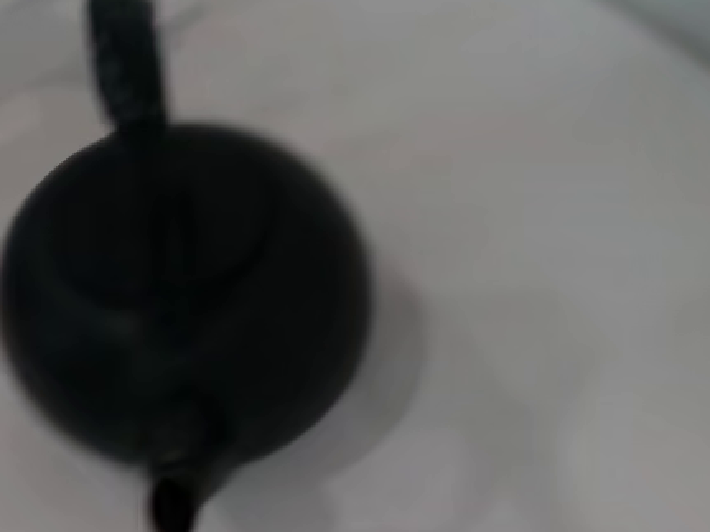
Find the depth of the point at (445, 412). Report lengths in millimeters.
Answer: 349 mm
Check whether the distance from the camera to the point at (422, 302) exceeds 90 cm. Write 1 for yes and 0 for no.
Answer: 0
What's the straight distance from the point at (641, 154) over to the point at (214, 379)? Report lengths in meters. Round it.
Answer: 0.22 m
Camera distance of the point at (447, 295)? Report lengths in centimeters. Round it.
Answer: 38 cm
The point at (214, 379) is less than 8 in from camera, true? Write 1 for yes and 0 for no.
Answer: 0
